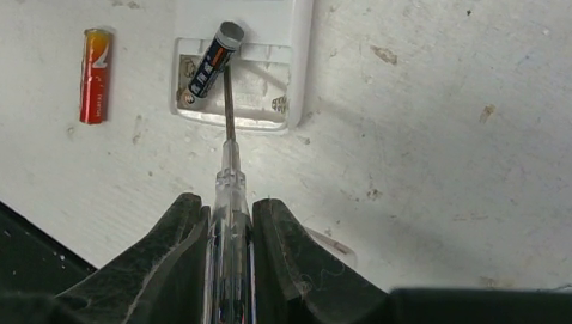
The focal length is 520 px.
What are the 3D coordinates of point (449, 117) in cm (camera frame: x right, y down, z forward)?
(6.0, -1.7, 19.8)

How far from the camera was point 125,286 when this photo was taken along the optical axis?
8.0 centimetres

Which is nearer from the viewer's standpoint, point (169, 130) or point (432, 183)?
point (432, 183)

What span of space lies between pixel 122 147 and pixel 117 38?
50 millimetres

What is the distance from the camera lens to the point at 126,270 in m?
0.09

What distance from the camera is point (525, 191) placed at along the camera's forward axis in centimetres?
19.7

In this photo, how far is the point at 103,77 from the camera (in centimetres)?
22.8

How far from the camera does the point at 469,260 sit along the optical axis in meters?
0.21

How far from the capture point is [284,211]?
12.8cm

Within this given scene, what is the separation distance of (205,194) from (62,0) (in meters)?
0.11

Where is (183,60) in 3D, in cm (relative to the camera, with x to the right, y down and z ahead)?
(-4.1, -4.1, 20.5)

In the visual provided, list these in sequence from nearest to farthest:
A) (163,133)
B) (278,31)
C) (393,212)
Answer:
(278,31) < (393,212) < (163,133)

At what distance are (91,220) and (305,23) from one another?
14.4 centimetres

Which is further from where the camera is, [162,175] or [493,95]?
[162,175]

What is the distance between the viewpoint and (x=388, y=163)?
0.21m

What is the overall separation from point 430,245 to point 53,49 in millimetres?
191

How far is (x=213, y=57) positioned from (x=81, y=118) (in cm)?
7.8

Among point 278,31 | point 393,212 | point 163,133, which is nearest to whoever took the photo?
point 278,31

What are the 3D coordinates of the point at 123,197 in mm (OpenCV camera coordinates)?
(-78, 17, 245)

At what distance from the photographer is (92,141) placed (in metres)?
0.24

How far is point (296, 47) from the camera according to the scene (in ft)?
0.63

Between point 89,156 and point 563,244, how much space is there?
20.4 centimetres

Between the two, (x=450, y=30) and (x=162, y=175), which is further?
(x=162, y=175)
